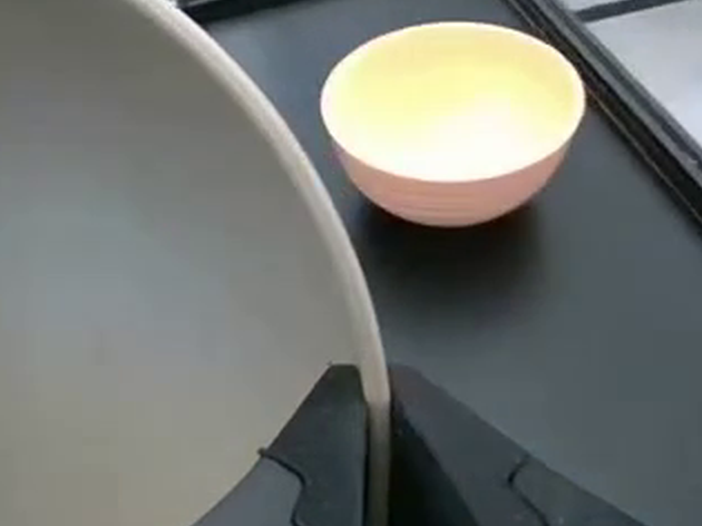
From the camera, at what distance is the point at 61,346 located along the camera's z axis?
13.9 centimetres

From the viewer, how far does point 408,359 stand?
1.312 feet

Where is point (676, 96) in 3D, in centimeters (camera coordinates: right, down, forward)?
(80.7, -41.3, 186.3)

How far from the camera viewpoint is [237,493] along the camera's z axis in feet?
0.21

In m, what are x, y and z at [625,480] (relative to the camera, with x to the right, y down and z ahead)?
(0.129, 0.103, 0.349)

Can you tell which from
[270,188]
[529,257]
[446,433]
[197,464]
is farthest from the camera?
[529,257]

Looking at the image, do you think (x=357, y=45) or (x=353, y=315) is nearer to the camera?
(x=353, y=315)

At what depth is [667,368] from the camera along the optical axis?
386 mm

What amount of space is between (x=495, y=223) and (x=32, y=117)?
1.216ft

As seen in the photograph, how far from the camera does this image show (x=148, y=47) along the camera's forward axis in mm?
103

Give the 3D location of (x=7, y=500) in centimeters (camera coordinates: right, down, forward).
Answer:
(-7.1, 4.9, 14.3)

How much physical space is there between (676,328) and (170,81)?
0.36 meters

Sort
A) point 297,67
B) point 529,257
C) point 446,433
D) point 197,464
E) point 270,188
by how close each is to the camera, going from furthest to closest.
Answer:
point 297,67 > point 529,257 > point 197,464 > point 270,188 > point 446,433

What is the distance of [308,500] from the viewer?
0.06 metres

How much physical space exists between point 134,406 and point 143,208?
40mm

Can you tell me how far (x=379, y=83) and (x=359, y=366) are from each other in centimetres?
40.8

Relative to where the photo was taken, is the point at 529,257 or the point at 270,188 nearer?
the point at 270,188

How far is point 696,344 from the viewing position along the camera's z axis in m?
0.39

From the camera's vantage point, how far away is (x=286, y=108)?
1.833 ft

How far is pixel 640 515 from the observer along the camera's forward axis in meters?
0.34

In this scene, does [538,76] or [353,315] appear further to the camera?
[538,76]

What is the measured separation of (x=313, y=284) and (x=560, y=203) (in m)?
0.38

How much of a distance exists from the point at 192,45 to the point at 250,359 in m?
0.05
